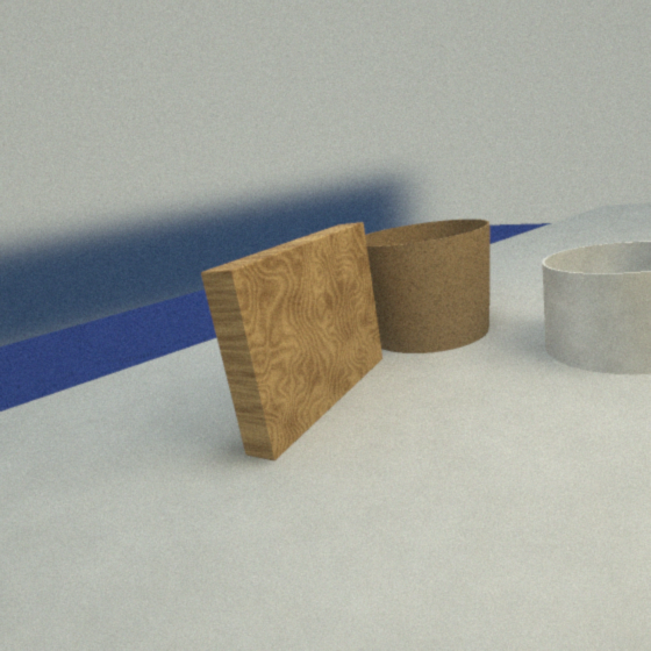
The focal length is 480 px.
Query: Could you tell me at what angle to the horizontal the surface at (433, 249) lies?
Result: 88°
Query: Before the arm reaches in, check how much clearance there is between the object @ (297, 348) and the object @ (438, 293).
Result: 0.5 in
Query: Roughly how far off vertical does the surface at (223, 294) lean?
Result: 0°
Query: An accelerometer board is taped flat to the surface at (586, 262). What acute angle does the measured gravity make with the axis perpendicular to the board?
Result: 90°
